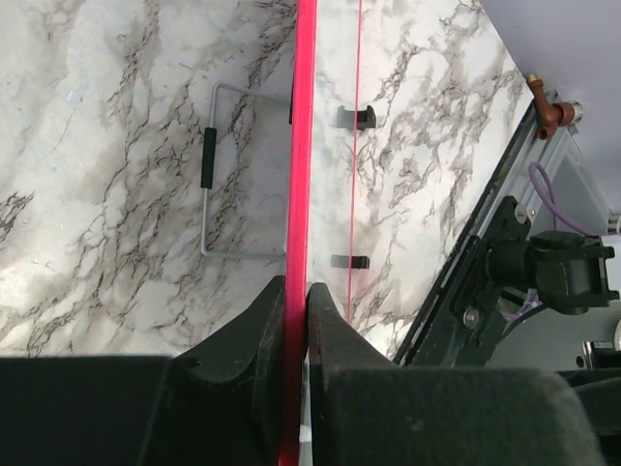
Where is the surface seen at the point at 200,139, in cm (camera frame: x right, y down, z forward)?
(-9.6, -8.1, 35.4)

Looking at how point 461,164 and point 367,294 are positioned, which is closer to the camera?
point 367,294

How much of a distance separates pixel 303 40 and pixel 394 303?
38.1 cm

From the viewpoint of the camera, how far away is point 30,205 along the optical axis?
28.9 cm

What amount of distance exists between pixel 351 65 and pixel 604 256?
0.33 meters

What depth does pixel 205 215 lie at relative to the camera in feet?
1.16

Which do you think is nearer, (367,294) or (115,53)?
(115,53)

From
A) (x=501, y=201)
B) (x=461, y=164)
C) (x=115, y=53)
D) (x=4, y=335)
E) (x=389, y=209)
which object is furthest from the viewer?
(x=501, y=201)

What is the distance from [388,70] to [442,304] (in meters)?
0.29

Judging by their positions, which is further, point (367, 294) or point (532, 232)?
point (532, 232)

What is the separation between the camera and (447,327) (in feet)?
1.69

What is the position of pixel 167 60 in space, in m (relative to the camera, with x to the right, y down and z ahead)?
(-0.120, -0.144, 0.340)

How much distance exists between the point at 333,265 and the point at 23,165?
0.28 meters

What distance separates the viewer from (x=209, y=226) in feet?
1.17

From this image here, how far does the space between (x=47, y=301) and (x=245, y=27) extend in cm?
28.7

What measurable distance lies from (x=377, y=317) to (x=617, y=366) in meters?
0.28

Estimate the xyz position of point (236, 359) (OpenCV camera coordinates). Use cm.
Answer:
(-1.5, 2.6, 8.2)

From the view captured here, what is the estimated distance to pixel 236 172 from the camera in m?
0.37

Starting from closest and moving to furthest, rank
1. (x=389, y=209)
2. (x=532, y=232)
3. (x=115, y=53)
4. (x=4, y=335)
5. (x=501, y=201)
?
(x=4, y=335), (x=115, y=53), (x=389, y=209), (x=501, y=201), (x=532, y=232)

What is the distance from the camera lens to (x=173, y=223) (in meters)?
0.34

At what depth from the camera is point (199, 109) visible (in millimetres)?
354

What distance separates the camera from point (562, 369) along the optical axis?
65.6cm

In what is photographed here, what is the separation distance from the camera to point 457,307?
519 mm
